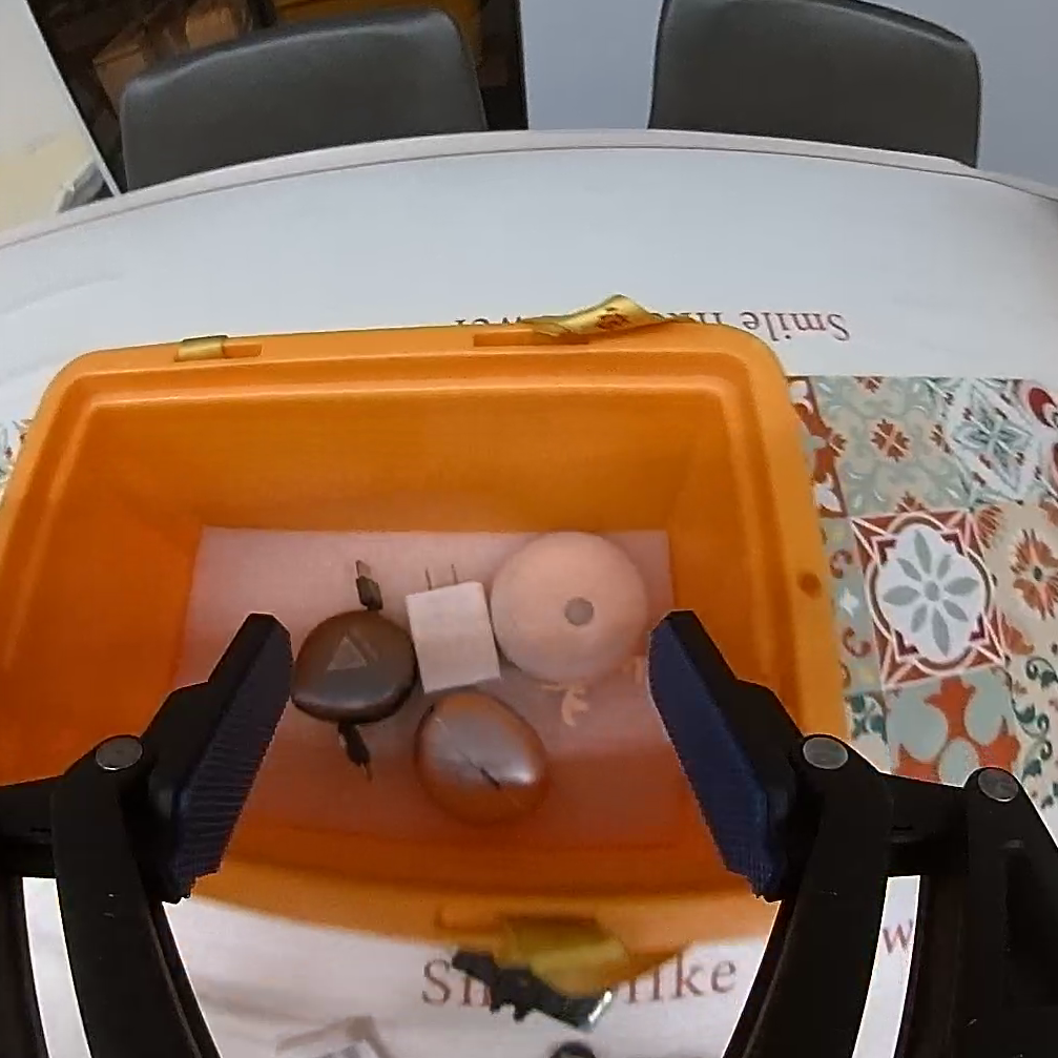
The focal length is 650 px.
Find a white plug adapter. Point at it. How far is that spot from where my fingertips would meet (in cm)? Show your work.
Where the fingertips would meet: pixel (475, 635), depth ≈ 12.9 cm
White plug adapter: pixel (454, 636), depth ≈ 28.2 cm
Forward = object depth - fingertip depth = 28.2 - 12.9 = 15.3 cm
Right of the fingertips ≈ -0.8 cm
Down from the fingertips ≈ 4.3 cm
Straight-line distance = √(forward² + right² + down²) = √(15.3² + (-0.8)² + 4.3²) = 15.9 cm
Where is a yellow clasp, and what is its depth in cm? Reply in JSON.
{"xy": [554, 952], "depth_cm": 11.5}
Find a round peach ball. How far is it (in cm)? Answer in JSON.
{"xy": [571, 605], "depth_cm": 27.1}
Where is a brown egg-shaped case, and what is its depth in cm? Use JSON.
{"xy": [482, 762], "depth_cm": 24.7}
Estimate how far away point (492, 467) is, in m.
0.273
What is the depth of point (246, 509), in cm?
32.1
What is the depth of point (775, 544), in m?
0.177
